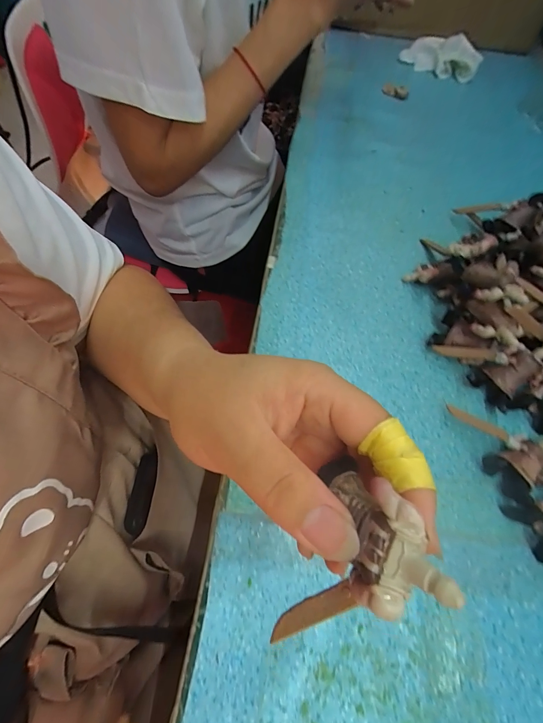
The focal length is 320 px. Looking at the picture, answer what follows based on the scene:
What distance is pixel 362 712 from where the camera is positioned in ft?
0.58

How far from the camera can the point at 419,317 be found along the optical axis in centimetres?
30.2

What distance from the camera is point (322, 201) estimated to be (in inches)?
14.29

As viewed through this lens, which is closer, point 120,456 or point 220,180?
point 120,456

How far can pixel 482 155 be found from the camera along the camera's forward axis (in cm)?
41.2

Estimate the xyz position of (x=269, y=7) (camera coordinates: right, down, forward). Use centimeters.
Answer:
(-0.2, -31.8, 28.4)

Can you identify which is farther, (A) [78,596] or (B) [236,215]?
(B) [236,215]

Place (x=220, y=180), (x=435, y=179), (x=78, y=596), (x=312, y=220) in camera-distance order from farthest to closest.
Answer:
(x=220, y=180)
(x=435, y=179)
(x=312, y=220)
(x=78, y=596)

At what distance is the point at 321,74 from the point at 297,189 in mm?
313

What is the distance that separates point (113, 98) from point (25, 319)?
227 millimetres

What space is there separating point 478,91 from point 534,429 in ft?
1.69

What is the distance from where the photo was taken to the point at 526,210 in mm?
321

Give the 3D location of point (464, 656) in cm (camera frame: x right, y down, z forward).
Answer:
(11.6, 17.7, 18.9)

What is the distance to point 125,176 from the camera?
0.41 metres

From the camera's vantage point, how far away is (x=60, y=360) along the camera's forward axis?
0.654 feet

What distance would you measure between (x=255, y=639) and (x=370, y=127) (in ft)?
1.86

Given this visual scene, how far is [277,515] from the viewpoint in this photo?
10.6 centimetres

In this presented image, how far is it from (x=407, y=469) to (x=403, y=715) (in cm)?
17.7

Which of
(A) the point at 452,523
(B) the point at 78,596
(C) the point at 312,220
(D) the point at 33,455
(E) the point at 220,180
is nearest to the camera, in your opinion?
(D) the point at 33,455

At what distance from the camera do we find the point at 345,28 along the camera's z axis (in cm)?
54.8

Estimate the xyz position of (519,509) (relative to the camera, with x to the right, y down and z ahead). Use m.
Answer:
(0.173, 0.103, 0.220)

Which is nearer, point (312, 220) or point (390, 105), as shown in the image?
point (312, 220)

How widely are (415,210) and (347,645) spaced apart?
0.41 m
